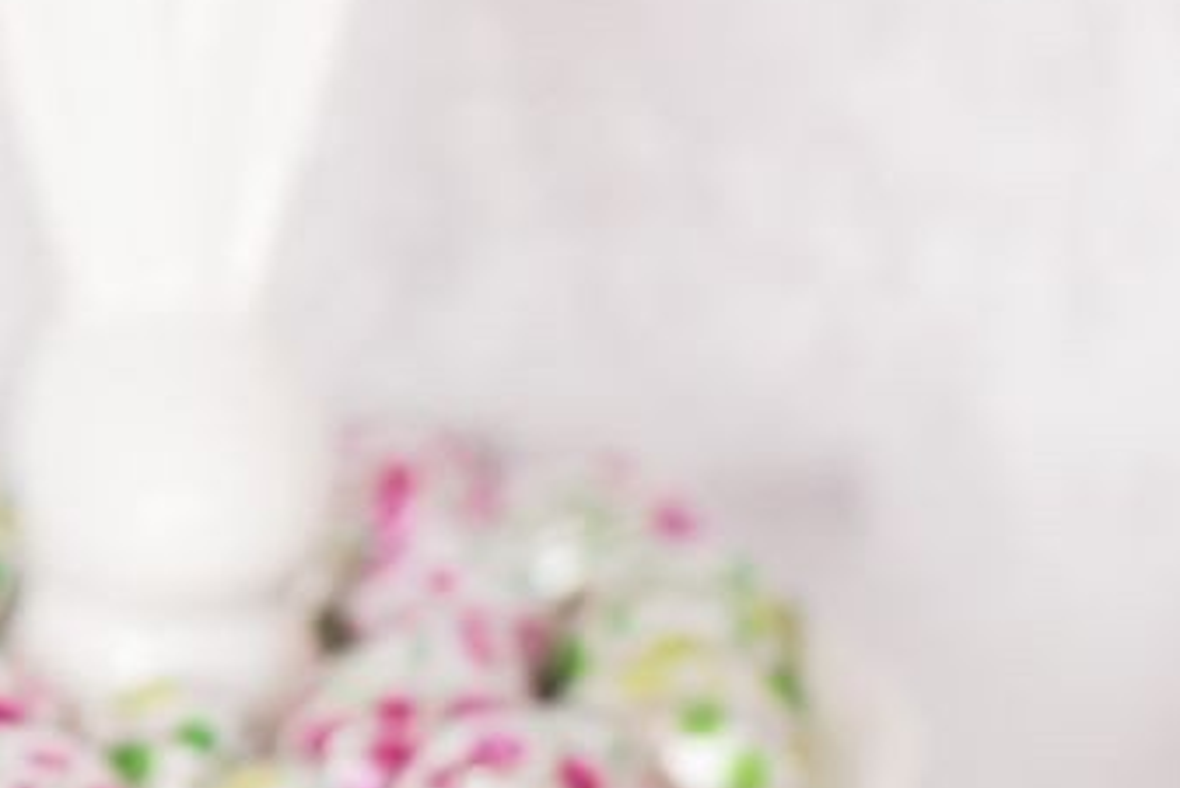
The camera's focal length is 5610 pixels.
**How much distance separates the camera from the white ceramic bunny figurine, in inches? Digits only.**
27.4

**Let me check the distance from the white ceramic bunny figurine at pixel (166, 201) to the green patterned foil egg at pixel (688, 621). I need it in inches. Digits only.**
3.3

